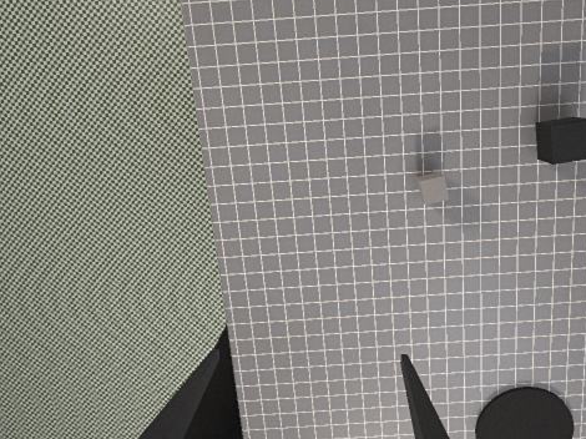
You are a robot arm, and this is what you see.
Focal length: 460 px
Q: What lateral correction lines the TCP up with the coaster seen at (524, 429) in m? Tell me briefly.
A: About 0.192 m to the right, I think.
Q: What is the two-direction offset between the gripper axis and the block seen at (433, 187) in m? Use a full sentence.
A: Move 0.087 m to the right and 0.025 m up to align with the block seen at (433, 187).
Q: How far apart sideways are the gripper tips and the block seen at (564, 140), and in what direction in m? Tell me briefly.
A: It comes to 0.187 m to the right.
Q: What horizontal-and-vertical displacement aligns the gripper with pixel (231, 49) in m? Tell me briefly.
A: Jog 0.081 m to the left and 0.139 m up.
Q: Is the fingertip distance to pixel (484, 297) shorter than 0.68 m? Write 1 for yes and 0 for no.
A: 1
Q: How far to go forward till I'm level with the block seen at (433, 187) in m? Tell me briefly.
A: The block seen at (433, 187): 0.222 m.
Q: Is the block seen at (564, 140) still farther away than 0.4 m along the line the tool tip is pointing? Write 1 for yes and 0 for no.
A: 0
